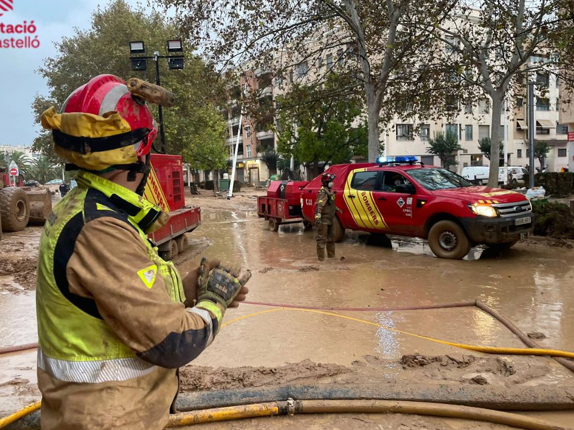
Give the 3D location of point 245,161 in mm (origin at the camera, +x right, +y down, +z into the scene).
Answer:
(-5350, -6877, 61174)

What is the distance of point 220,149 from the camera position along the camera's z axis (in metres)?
40.8

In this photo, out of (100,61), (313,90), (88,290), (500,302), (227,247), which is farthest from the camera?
(100,61)

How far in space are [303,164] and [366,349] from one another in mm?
31234

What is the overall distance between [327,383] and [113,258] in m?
2.76

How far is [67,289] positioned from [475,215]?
26.6 feet

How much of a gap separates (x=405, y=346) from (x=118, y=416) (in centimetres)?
381

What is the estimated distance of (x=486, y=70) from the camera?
1430cm

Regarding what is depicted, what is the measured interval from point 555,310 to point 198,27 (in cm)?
1150

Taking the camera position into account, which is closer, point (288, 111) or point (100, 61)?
point (288, 111)

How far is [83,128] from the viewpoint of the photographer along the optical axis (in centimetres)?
150

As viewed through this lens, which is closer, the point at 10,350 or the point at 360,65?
the point at 10,350

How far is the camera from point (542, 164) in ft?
167

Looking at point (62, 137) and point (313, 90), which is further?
point (313, 90)

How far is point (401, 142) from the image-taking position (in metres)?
45.5

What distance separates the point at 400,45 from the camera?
1332 cm

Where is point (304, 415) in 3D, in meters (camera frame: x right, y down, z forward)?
(0.12, 1.36, 3.24)

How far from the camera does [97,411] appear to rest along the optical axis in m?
1.42

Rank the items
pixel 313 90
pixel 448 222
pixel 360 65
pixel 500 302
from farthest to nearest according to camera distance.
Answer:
pixel 360 65, pixel 313 90, pixel 448 222, pixel 500 302

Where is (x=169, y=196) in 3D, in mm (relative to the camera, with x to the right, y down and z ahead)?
(-2581, -416, 10451)

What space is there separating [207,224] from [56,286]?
52.0 ft

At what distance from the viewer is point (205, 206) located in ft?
82.6

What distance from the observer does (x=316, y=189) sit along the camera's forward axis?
12.2m
